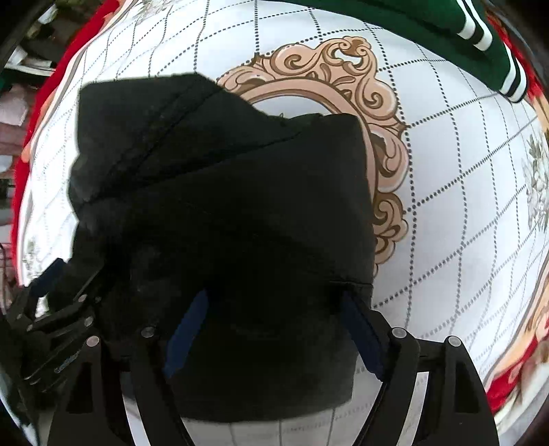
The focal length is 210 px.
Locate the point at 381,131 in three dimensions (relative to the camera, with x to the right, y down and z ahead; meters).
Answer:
(0.094, -0.088, 0.153)

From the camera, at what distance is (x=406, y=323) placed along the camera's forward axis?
0.542ft

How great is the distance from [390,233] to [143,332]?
185 mm

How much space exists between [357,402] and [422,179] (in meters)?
0.254

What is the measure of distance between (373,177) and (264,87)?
5.01 inches

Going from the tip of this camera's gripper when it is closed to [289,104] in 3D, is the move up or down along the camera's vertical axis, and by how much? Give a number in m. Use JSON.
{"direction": "up", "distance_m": 0.148}

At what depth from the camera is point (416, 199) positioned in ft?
0.513

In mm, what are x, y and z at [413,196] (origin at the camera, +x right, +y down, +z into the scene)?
(123, -31, 157)

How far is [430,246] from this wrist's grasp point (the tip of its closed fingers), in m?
0.150

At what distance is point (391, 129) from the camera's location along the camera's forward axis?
5.95 inches

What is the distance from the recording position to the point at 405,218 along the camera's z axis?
0.159m

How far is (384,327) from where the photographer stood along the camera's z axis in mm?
78

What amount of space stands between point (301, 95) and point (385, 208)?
0.123m

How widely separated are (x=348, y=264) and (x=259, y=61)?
0.655 ft

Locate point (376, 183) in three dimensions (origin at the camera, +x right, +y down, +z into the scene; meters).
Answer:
(0.086, -0.040, 0.159)

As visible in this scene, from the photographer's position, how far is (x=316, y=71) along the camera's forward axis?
0.500 feet

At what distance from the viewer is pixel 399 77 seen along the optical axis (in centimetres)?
14.2

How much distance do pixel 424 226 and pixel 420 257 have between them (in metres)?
0.030

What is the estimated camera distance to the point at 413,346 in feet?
0.195

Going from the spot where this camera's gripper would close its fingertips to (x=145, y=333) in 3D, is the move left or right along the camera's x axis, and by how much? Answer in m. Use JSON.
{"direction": "left", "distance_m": 0.054}

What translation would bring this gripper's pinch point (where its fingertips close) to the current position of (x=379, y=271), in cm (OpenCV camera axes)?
(9.1, -0.1, 3.7)

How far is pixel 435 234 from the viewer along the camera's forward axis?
15.7 centimetres
